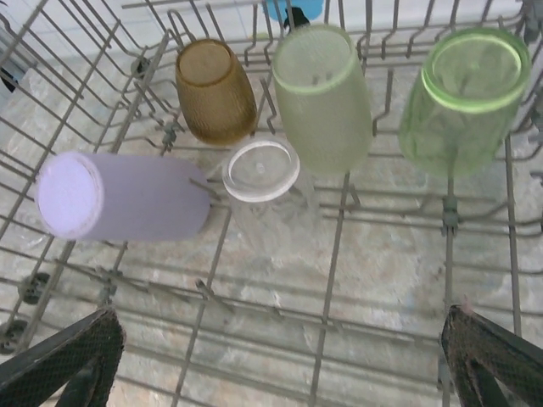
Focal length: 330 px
From the camera's view, can you rule out the pale translucent green tumbler located at (322, 97) being to the left of the lavender plastic tumbler located at (119, 199)?
A) yes
B) no
A
Which would a vertical shutter slit moving right-to-left across the frame expose last, the lavender plastic tumbler located at (119, 199) or the amber-brown tumbler located at (215, 91)?
A) the lavender plastic tumbler
B) the amber-brown tumbler
A
For a viewer looking at a mirror reflection of this photo, which item sits on the right-hand side, the pale translucent green tumbler located at (322, 97) or the amber-brown tumbler located at (215, 91)?
A) the pale translucent green tumbler
B) the amber-brown tumbler
B
If a scanner read this picture from top to bottom, which of the amber-brown tumbler located at (215, 91) or the lavender plastic tumbler located at (119, 199) would get scanned first?
A) the amber-brown tumbler
B) the lavender plastic tumbler
A
